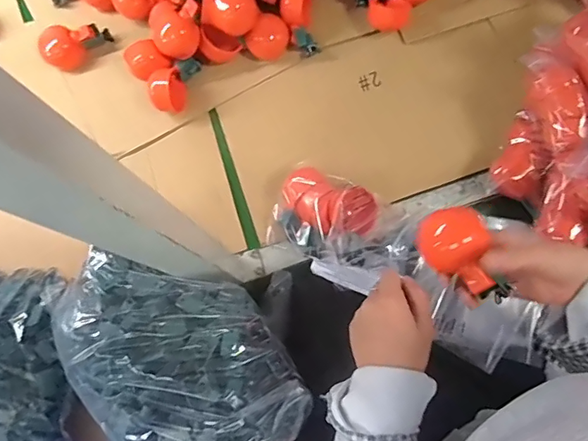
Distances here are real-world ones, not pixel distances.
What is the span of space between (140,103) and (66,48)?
0.434 ft

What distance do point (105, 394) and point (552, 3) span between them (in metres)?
0.80

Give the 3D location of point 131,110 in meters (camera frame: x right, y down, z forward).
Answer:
(-0.246, -0.169, 0.739)

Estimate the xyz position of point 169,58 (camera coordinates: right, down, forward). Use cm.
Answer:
(-18.0, -24.0, 70.2)

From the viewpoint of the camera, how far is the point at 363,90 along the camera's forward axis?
27.99 inches

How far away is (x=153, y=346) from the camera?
1.567 ft

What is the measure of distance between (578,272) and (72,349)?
49.6cm

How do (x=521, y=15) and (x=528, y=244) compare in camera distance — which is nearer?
(x=528, y=244)

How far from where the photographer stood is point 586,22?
575 millimetres

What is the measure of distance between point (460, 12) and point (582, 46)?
21.6 centimetres

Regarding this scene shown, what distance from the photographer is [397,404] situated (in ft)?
1.34

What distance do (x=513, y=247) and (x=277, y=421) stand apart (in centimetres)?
27.5

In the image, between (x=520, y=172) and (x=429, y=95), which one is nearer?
(x=520, y=172)

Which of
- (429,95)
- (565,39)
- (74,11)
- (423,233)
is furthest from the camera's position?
(74,11)

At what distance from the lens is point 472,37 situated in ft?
2.34

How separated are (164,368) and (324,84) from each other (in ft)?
1.52

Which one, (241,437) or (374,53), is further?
(374,53)

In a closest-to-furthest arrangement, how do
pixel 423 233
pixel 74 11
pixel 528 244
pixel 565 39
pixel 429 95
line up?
pixel 528 244 → pixel 423 233 → pixel 565 39 → pixel 429 95 → pixel 74 11

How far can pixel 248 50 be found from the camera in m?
0.71

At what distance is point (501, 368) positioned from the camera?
1.895 feet

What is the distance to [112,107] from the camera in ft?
2.44

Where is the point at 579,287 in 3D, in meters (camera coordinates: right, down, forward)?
(0.262, 0.061, 0.413)

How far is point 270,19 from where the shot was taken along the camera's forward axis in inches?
27.41
